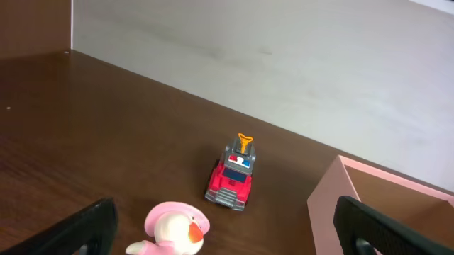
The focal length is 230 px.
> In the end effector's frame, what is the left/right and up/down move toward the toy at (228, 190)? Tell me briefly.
Move 1 millimeter right and 139 millimeters down.
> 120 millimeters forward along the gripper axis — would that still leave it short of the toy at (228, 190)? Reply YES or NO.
YES
